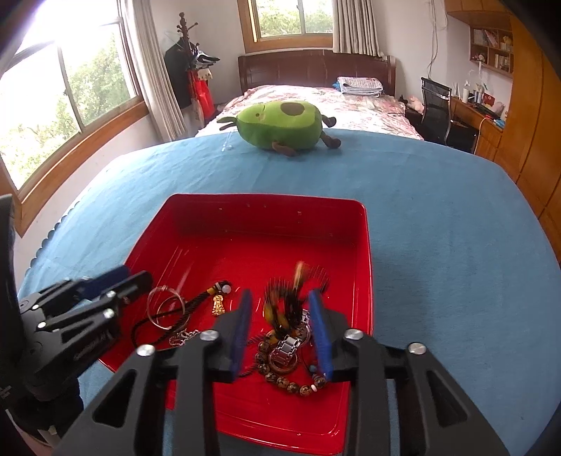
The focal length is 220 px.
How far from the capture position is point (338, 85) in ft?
5.623

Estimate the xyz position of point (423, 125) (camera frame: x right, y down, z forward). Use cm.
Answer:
(147.4, -117.2, 162.8)

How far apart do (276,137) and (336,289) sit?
315 mm

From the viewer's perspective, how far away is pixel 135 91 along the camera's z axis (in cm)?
127.4

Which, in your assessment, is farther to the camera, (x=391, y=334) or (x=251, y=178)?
(x=251, y=178)

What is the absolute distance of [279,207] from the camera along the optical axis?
24.9 cm

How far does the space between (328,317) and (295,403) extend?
13.3 centimetres

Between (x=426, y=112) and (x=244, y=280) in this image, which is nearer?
(x=244, y=280)

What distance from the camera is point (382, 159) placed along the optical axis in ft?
1.261

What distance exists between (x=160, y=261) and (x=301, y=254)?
7.39 inches

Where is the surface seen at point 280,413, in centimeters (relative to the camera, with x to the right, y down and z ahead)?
(0.1, 15.9, 15.0)

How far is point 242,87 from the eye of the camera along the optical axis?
2118 millimetres

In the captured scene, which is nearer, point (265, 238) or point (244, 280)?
point (244, 280)

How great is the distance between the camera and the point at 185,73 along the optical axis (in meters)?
1.548

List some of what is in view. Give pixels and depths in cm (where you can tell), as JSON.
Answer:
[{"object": "brown bead bracelet", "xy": [287, 384]}, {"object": "gold pendant", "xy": [218, 305], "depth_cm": 22.5}, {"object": "metal watch band", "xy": [289, 346]}, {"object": "blurred black tassel", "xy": [298, 291]}, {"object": "clear bangle", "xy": [166, 307]}, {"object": "red tray", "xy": [266, 210], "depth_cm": 25.7}]

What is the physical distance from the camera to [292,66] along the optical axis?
1862 millimetres

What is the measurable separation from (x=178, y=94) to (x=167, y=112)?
31.6 centimetres

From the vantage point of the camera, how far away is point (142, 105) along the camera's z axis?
1325 mm
